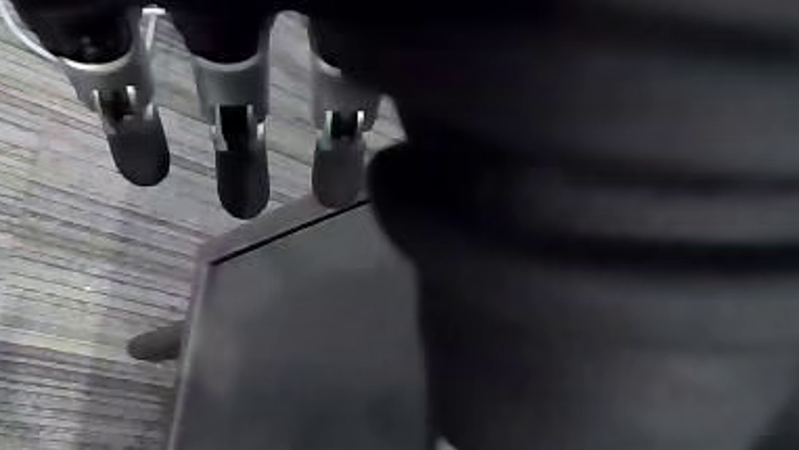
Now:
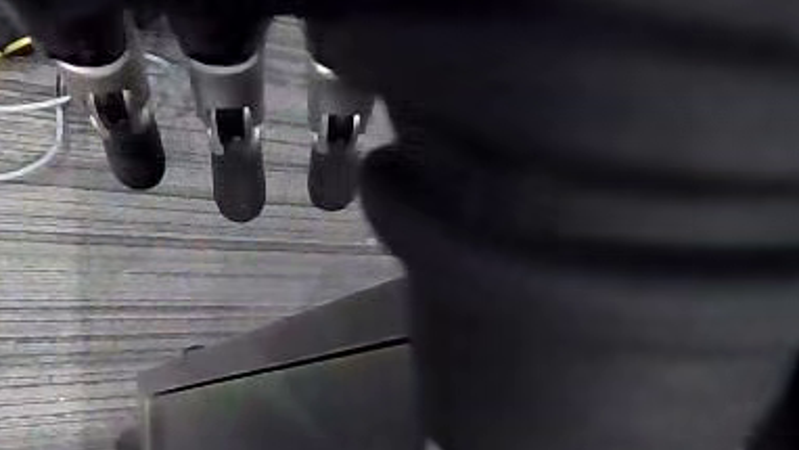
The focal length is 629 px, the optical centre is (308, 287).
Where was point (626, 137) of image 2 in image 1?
on the gripper
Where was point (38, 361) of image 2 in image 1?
[75, 247]
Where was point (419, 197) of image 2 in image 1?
on the gripper
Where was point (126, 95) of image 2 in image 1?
on the gripper
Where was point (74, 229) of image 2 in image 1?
hidden
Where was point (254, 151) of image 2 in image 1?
on the gripper
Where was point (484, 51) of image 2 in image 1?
on the gripper
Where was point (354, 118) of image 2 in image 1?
on the gripper
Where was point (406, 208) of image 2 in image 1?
on the gripper
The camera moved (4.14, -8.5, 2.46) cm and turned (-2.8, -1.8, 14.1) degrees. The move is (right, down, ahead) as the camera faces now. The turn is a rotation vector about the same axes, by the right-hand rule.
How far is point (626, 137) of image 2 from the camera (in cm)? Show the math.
In image 1: it moves with the camera, so can't triangulate
Depth ≈ 5.1 cm
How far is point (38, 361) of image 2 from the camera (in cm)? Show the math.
In image 1: (75, 247)
Lens distortion: small
Without the rotation = (75, 247) rotated by (2.8, 1.8, -14.1) degrees = (90, 272)
Disparity in y = 272 − 361 = -89 px
Pixels from centre = 272 − 287 = -15 px
Depth = (focal length × move down − pixels from centre × move ahead) ÷ disparity = (629 × (-8.5) − (-15) × 2.46) ÷ (-89) = (-5346.5 − (-36.9)) ÷ (-89) = -5309.6 ÷ (-89) = 59.7 cm
